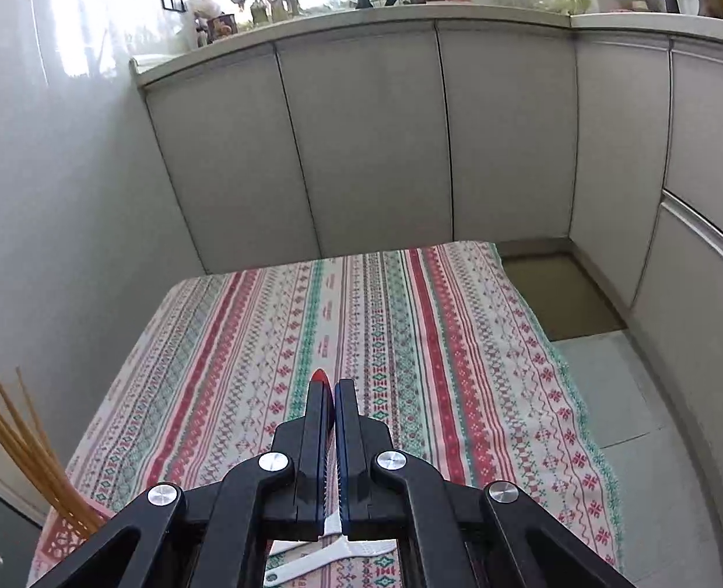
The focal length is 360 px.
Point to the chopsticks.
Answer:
(22,449)

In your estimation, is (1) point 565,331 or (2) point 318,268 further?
(1) point 565,331

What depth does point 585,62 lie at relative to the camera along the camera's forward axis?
0.676 m

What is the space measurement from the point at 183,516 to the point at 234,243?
1099mm

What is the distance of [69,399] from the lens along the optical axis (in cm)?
50.1

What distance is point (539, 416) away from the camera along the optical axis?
0.326 metres

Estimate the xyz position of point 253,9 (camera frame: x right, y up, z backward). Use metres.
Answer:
(-0.409, 1.162, -1.067)

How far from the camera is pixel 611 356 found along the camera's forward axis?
740 mm

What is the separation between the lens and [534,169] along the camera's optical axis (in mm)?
919

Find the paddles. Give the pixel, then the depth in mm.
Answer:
(331, 560), 238 mm

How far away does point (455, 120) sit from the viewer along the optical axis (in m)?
0.850

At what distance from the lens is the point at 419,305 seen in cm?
50.1

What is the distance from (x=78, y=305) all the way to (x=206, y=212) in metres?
0.532

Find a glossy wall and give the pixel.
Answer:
(10, 181)

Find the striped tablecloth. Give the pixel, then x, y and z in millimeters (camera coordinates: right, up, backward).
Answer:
[389, 321], at (38, -36, -482)

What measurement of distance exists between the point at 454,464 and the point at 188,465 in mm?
276

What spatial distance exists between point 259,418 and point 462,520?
35.5cm

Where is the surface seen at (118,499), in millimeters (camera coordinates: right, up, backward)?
(-264, -230, -281)

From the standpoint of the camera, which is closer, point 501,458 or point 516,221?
point 501,458

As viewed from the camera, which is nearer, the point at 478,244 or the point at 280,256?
the point at 478,244

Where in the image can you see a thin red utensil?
(319,376)

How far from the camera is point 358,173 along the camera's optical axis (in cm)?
94.3
